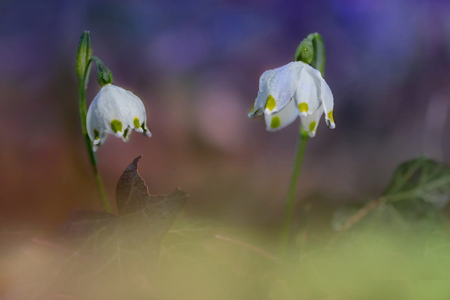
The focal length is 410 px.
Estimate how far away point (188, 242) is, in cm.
12.7
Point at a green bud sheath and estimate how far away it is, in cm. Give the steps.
Position in the image: (84, 54)
Edges: (79, 80), (87, 31)
Apparent span = √((87 - 79)² + (80 - 31)²) = 50 px
Physical span ≈ 1.7 cm
Depth = focal length × physical span / apparent span = 410 × 1.7 / 50 = 13.9 cm
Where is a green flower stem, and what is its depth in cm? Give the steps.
Position in the image: (303, 137)
Edges: (283, 255), (315, 32)
Apparent span = √((315 - 283)² + (255 - 32)²) = 225 px
Physical span ≈ 8.7 cm
Depth = focal length × physical span / apparent span = 410 × 8.7 / 225 = 15.9 cm
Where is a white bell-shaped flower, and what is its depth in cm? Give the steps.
Position in the image: (293, 97)
Edges: (258, 94), (332, 101)
Apparent span = √((332 - 258)² + (101 - 94)²) = 74 px
Physical span ≈ 2.5 cm
Depth = focal length × physical span / apparent span = 410 × 2.5 / 74 = 13.9 cm
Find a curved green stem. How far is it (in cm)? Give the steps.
Position in the image: (82, 108)
Edges: (82, 34), (105, 210)
Apparent span = √((105 - 82)² + (210 - 34)²) = 177 px
Physical span ≈ 6.2 cm
Depth = focal length × physical span / apparent span = 410 × 6.2 / 177 = 14.4 cm
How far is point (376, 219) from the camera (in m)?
0.16
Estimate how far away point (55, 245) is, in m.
0.12
